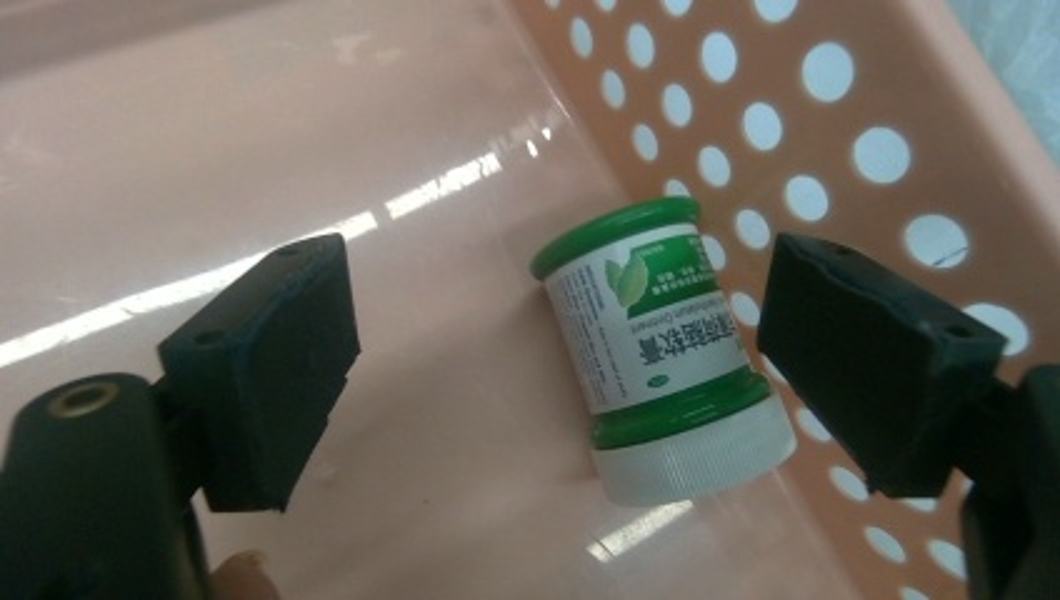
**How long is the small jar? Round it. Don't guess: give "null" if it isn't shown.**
5cm, roughly.

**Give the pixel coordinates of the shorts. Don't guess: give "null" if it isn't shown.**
null

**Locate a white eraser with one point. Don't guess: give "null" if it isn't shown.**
null

